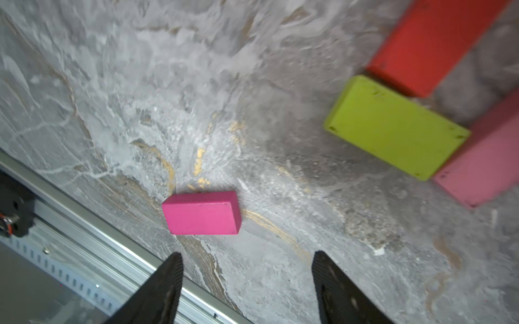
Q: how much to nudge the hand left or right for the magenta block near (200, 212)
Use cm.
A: left: 3.8
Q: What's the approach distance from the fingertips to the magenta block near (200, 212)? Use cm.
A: 4.4
